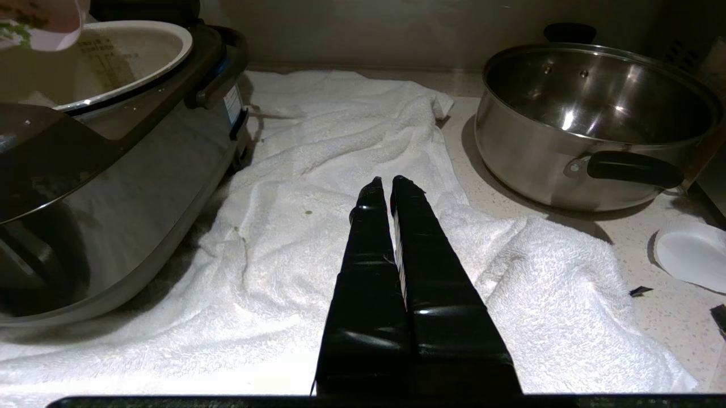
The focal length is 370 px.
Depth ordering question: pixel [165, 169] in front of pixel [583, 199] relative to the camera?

Yes

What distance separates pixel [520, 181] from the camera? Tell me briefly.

From where the picture was taken, pixel [520, 181] is about 39.5 centimetres away.

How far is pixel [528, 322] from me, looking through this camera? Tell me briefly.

Relative to the camera, pixel [528, 322] sits at a depth of 28.2 centimetres.

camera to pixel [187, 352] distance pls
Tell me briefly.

The camera sees pixel [187, 352] at a depth of 28.8 centimetres.

